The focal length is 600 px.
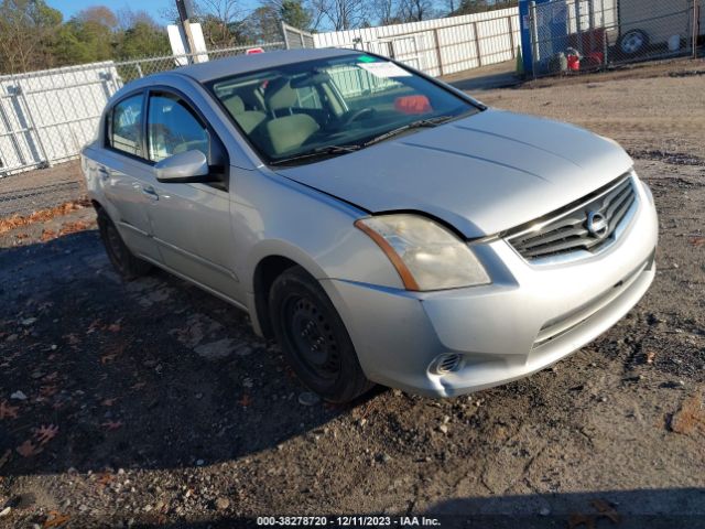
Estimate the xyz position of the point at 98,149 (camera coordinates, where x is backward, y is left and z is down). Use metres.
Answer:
(-5.11, 2.16, -0.98)

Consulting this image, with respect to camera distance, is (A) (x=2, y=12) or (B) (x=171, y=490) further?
(A) (x=2, y=12)

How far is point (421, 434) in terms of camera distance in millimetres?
2770

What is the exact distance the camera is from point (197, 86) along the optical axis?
3645 mm

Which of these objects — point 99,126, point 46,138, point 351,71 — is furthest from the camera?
point 46,138

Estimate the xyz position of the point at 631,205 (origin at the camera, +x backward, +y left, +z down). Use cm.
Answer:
(-293, -136, -29)

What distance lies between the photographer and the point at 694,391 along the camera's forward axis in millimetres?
2691

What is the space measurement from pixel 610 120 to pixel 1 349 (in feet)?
29.7

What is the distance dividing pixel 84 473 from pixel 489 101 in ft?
47.2

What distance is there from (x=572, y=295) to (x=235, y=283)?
187 cm

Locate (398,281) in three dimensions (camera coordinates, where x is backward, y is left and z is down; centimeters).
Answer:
(-240, -18, 7)

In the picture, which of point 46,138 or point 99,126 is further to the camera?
point 46,138

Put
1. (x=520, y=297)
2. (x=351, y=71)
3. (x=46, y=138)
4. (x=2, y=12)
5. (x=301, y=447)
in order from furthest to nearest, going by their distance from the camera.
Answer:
(x=2, y=12)
(x=46, y=138)
(x=351, y=71)
(x=301, y=447)
(x=520, y=297)

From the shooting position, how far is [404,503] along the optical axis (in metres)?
2.40

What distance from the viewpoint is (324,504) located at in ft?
8.16

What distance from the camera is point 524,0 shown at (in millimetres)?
18375

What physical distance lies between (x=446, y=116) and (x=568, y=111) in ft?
28.3

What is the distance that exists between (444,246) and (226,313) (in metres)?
2.50

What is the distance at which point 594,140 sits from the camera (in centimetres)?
311

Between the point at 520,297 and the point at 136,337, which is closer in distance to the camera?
the point at 520,297

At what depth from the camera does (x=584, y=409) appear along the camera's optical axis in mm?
2721

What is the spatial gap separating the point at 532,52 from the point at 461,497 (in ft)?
60.2

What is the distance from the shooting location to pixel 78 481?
2.90 meters
